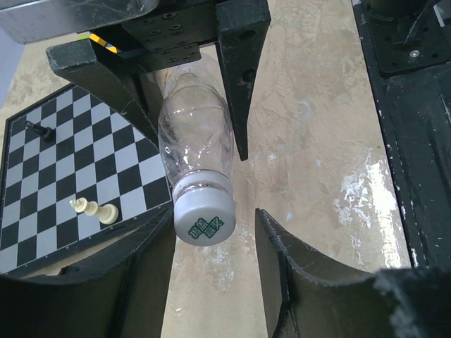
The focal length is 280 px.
Question: Rotate this image 180 degrees: would the bottle @ (194, 124) then appear lower than the white cap @ (204, 210)?
Answer: yes

Question: If you pan a magnifier upward starting at the photo's bottom edge, which of the bottle @ (194, 124) or the white cap @ (204, 210) does it pass over first?
Answer: the white cap

Question: Which way should the camera turn, right or left, for the chessboard @ (99, 160) to still be visible after whatever is at the centre of the current view has left the frame?
Answer: left

